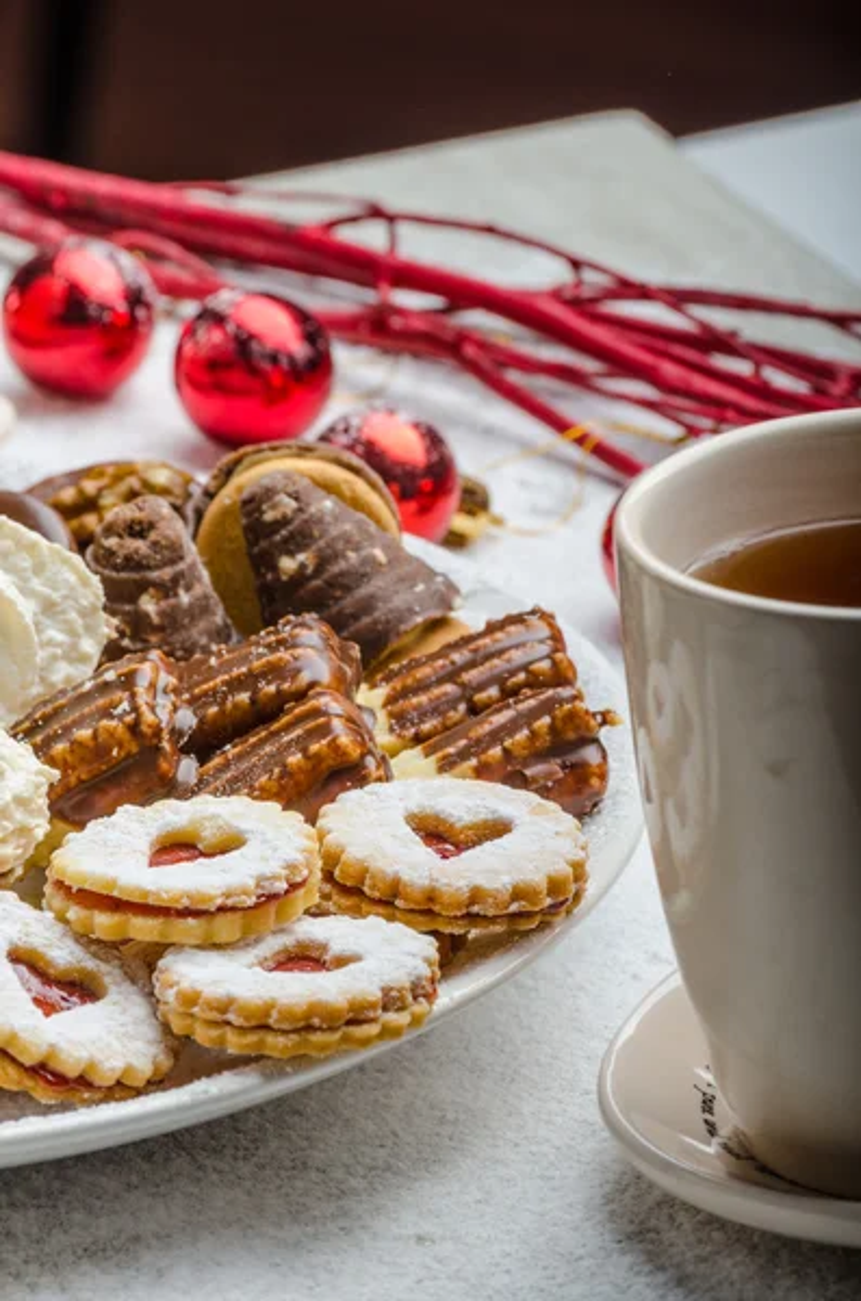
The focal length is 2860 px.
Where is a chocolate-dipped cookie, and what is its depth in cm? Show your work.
Pixel: (337, 567)
Endpoints: (241, 504), (426, 623)
Apparent size = sqrt((426 - 241)**2 + (623 - 504)**2) = 220 px
True size ~ 3.9 cm
Distance = focal length * true size / apparent size = 2860 * 3.9 / 220 = 50.7 cm
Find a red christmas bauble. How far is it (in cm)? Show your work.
Pixel: (252, 367)
Endpoints: (181, 339), (328, 395)
Apparent size = sqrt((328 - 181)**2 + (395 - 339)**2) = 157 px
True size ~ 3.6 cm
Distance = focal length * true size / apparent size = 2860 * 3.6 / 157 = 65.6 cm
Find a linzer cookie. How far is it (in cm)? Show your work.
Pixel: (302, 987)
Endpoints: (159, 1002), (439, 974)
Apparent size = sqrt((439 - 159)**2 + (1002 - 974)**2) = 281 px
True size ~ 3.8 cm
Distance = focal length * true size / apparent size = 2860 * 3.8 / 281 = 38.7 cm
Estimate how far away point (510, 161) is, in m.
0.872
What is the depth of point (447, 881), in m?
0.406
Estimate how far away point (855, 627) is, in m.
0.346
